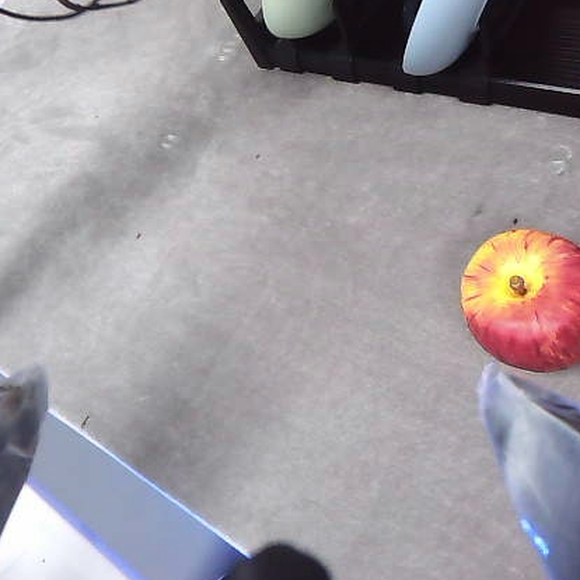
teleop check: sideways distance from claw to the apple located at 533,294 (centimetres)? right by 13.2
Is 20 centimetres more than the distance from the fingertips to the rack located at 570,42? No.
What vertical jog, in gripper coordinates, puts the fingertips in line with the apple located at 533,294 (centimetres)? down by 5.7
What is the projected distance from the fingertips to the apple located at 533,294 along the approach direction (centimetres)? 17.2
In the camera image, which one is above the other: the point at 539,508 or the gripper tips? The gripper tips.
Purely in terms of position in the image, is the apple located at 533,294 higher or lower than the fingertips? Higher.
